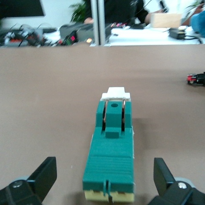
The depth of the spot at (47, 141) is 8.7 inches.
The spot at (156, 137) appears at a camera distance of 8.4 inches.
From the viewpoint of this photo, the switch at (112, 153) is 6.2 inches away.
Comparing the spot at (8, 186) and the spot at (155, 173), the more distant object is the spot at (155, 173).
